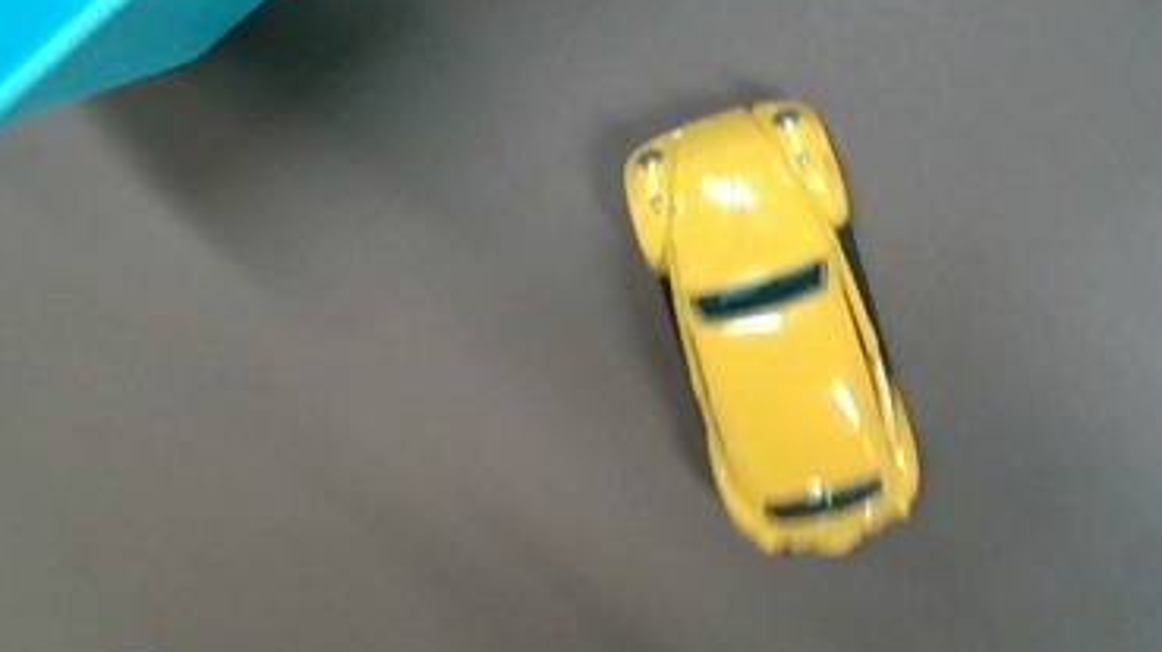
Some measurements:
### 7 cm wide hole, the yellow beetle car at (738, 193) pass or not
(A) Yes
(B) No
(A) Yes

